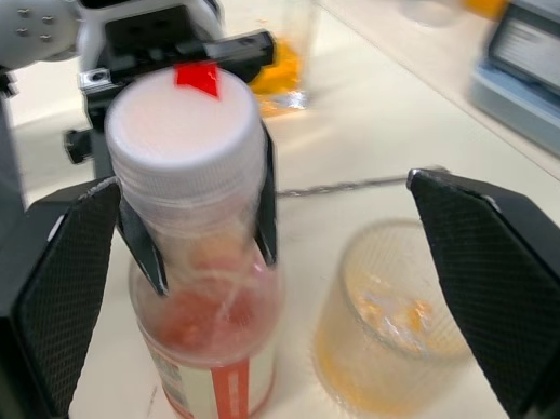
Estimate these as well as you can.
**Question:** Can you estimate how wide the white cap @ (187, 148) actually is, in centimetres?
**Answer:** Roughly 3.7 cm

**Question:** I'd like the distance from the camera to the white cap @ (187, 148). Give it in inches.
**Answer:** Roughly 3.7 in

